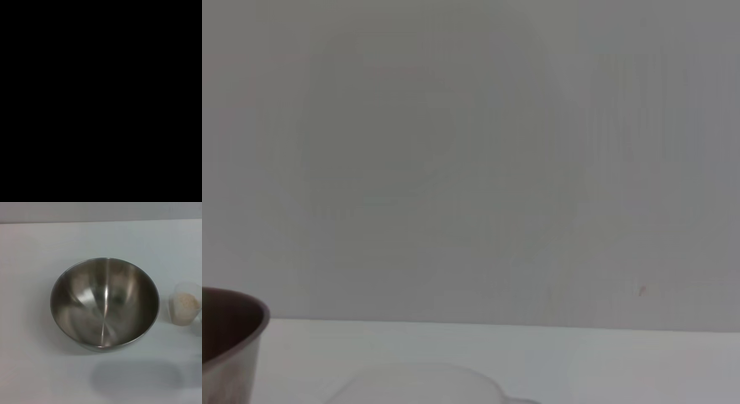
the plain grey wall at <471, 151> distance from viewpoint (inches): 19
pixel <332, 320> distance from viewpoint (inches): 21
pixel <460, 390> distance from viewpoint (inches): 15
